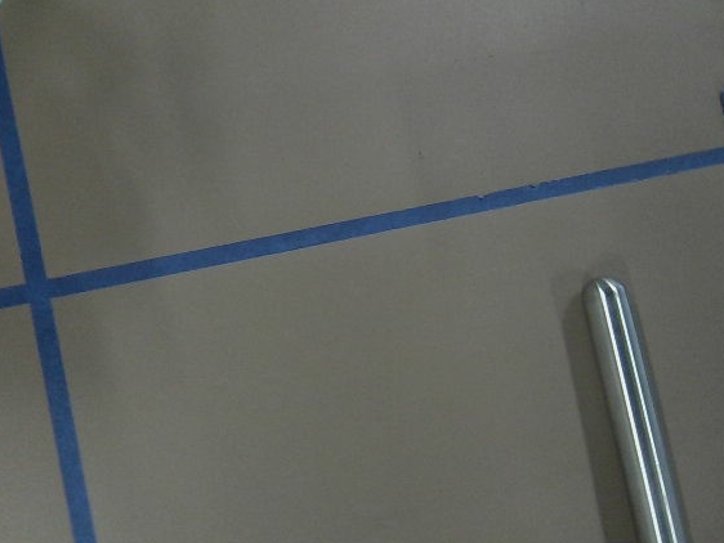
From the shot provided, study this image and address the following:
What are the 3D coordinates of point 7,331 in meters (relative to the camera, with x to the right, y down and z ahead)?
(-0.174, 0.029, 0.293)

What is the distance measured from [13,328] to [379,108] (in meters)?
0.219

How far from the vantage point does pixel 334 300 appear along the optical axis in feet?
1.045

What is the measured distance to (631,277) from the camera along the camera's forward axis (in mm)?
347

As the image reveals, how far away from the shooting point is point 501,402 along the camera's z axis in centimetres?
32.8

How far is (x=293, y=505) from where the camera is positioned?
1.003 feet

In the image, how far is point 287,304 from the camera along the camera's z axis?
1.032 ft

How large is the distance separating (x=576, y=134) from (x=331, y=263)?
0.162 metres

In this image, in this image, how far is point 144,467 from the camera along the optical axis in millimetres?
296

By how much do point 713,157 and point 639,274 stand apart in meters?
0.088

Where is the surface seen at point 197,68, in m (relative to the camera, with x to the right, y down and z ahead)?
(-0.086, -0.107, 0.318)

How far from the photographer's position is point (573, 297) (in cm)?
34.0

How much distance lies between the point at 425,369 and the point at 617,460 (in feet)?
0.401

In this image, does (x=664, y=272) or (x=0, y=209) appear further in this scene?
(x=664, y=272)

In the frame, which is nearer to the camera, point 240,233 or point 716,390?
point 240,233

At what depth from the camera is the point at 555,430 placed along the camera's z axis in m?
0.331

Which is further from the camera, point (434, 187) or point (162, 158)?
point (434, 187)

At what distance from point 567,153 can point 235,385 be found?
0.743ft

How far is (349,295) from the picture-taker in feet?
1.050

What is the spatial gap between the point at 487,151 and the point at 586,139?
61mm

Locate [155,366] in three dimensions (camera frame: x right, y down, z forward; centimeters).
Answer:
(-10.4, 4.8, 30.1)
